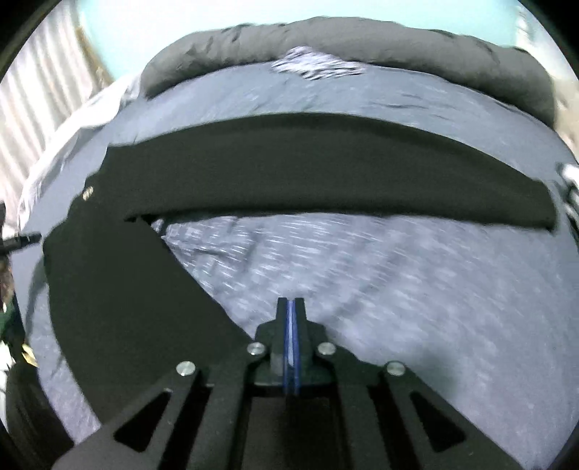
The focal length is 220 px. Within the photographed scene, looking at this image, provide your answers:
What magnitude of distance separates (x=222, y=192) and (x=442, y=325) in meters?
0.267

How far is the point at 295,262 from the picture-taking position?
0.208m

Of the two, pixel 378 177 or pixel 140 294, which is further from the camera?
pixel 378 177

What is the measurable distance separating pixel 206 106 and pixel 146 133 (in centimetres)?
19.0

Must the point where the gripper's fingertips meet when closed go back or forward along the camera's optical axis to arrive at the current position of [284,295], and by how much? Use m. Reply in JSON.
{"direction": "forward", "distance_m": 0.065}

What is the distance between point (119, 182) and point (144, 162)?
0.063m

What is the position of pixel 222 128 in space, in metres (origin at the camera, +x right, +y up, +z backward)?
(-0.113, 0.201, -0.324)

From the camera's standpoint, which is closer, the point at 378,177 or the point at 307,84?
the point at 378,177

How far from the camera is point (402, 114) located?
323 millimetres

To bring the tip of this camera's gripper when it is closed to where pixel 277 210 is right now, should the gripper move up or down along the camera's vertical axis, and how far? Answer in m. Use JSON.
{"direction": "up", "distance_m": 0.076}

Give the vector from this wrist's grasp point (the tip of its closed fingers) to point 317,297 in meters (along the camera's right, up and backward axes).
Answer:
(0.023, -0.007, -0.059)

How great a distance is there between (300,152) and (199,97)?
51.9cm

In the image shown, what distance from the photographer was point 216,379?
66mm

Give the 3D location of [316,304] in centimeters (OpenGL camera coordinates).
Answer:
(2.4, -4.9, -18.5)

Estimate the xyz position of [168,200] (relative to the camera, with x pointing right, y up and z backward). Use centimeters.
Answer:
(-15.9, 6.2, -25.6)

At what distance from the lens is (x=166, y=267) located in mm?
213

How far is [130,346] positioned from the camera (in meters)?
0.161

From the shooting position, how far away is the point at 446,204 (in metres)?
0.199

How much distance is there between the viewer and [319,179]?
236 mm

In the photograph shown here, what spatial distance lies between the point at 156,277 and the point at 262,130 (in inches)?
9.67

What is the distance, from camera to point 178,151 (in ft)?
1.049

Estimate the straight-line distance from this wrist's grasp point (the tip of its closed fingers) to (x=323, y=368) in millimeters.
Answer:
56

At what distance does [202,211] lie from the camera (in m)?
0.250

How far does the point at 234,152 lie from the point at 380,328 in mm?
274

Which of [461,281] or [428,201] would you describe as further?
[428,201]

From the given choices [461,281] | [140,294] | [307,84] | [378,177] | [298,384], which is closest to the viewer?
[298,384]

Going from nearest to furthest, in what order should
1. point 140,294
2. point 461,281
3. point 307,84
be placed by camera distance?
point 461,281
point 140,294
point 307,84
